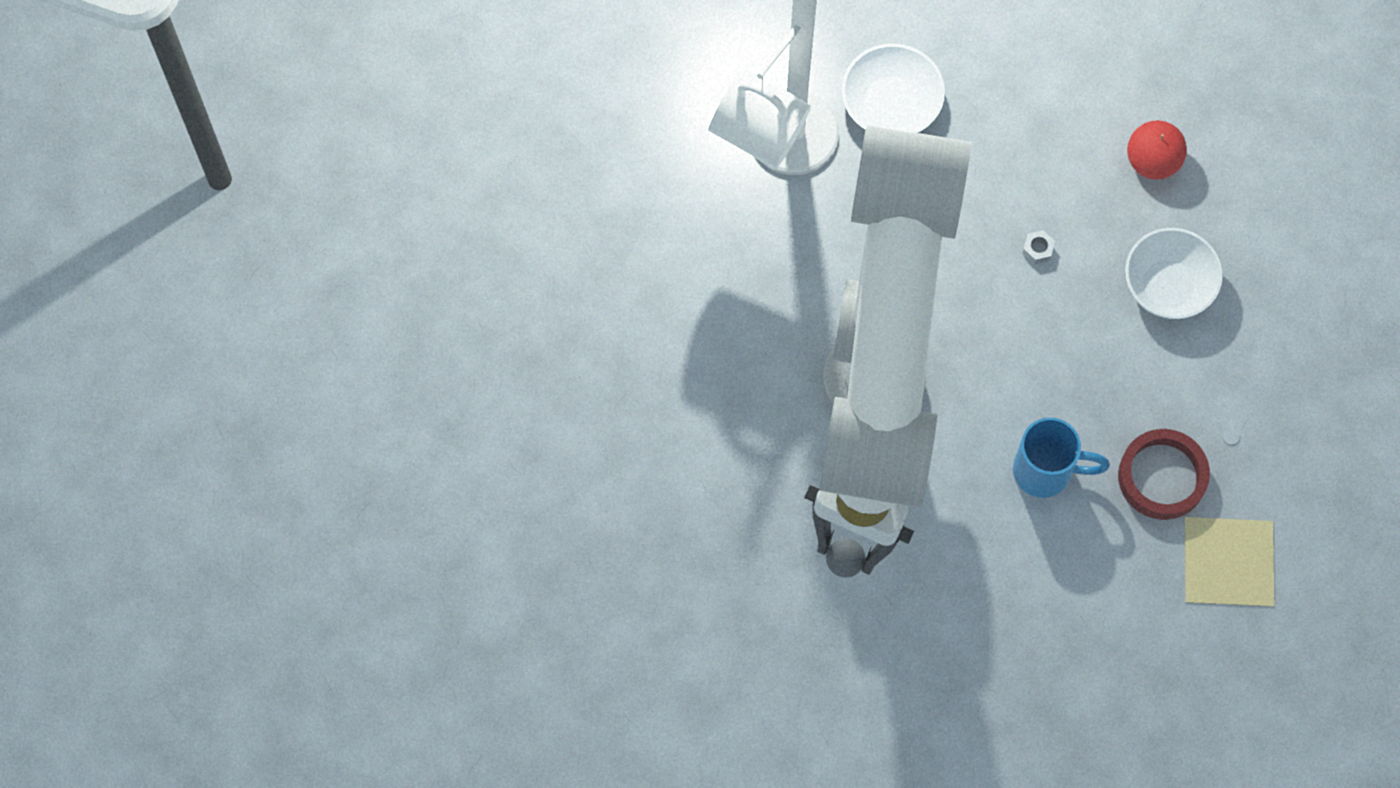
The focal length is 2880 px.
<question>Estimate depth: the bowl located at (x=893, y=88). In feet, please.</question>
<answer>11.0 ft</answer>
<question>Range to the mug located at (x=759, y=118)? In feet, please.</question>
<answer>10.1 ft</answer>
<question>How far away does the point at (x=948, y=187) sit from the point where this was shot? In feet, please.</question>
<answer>8.3 ft</answer>
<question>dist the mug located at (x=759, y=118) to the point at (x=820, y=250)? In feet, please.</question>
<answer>0.9 ft</answer>
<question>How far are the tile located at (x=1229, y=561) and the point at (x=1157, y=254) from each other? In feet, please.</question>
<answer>1.2 ft</answer>
